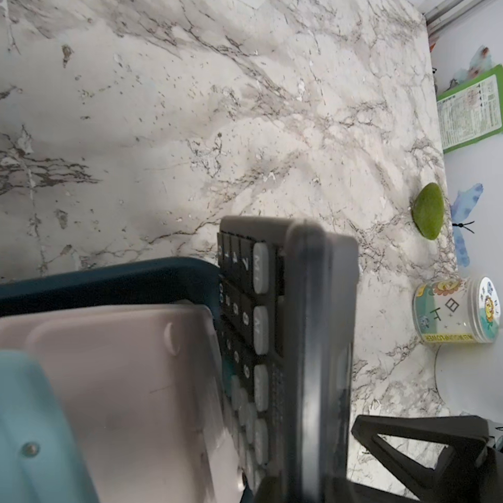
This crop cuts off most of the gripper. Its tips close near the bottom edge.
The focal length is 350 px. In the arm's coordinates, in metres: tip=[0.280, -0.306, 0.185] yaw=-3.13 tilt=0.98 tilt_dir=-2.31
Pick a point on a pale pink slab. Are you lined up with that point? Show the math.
Pale pink slab: at (120, 382)
Where the gripper would land if lowered vertically: (101, 423)
Gap right in the picture: about -0.029 m (as if seen from straight overhead; perspective puts the point's pixel right of the landing spot)
Gap up in the picture: about 0.027 m
Picture right, in the arm's axes = (cos(yaw), sin(yaw)) = (cos(-3.13), sin(-3.13)) = (-1.000, -0.012)
Picture up, in the arm's axes = (-sin(yaw), cos(yaw)) = (0.012, -1.000)
Move = gap right * picture right + gap up * picture up = -0.029 * (-1.000, -0.012) + 0.027 * (0.012, -1.000) = (0.029, -0.027) m
Target = tip + move = (0.280, -0.306) + (0.029, -0.027) = (0.309, -0.333) m
Distance to move = sqrt(0.029^2 + (-0.027)^2) = 0.040 m
Lined up (within 0.02 m)? 0.040 >= 0.02, so no
